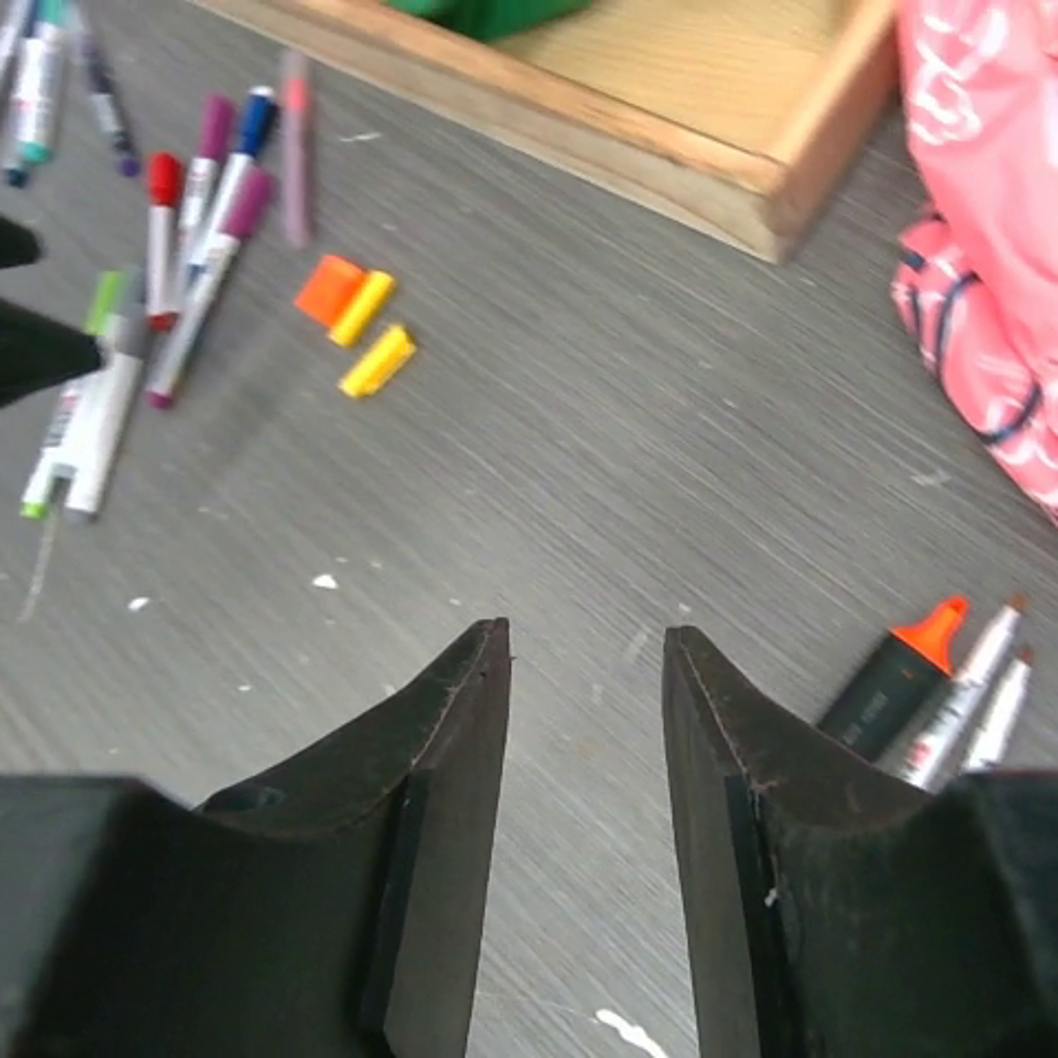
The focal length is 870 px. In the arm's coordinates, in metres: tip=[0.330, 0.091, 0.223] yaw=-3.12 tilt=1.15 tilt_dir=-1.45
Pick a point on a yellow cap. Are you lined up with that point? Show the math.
Yellow cap: pixel (395, 347)
Spot straight below the gripper: (711, 718)
Error right in the picture ≈ -0.143 m
Error up in the picture ≈ 0.176 m
Picture right, in the arm's axes = (cos(yaw), sin(yaw)) = (cos(-3.12), sin(-3.12)) = (-1.000, -0.022)
Picture up, in the arm's axes = (-sin(yaw), cos(yaw)) = (0.022, -1.000)
Move = error right · picture right + error up · picture up = -0.143 · (-1.000, -0.022) + 0.176 · (0.022, -1.000) = (0.147, -0.173) m
Goal = tip + move = (0.330, 0.091) + (0.147, -0.173) = (0.477, -0.082) m
Length of the move = √(0.147² + (-0.173)²) = 0.227 m
Lined up (within 0.02 m)? 0.227 ≥ 0.02, so no
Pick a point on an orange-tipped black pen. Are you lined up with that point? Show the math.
Orange-tipped black pen: pixel (909, 662)
Spot straight below the gripper: (711, 718)
Error right in the picture ≈ 0.075 m
Error up in the picture ≈ 0.017 m
Picture right, in the arm's axes = (cos(yaw), sin(yaw)) = (cos(-3.12), sin(-3.12)) = (-1.000, -0.022)
Picture up, in the arm's axes = (-sin(yaw), cos(yaw)) = (0.022, -1.000)
Move = error right · picture right + error up · picture up = 0.075 · (-1.000, -0.022) + 0.017 · (0.022, -1.000) = (-0.075, -0.019) m
Goal = tip + move = (0.330, 0.091) + (-0.075, -0.019) = (0.255, 0.072) m
Length of the move = √((-0.075)² + (-0.019)²) = 0.077 m
Lined up (within 0.02 m)? 0.077 ≥ 0.02, so no
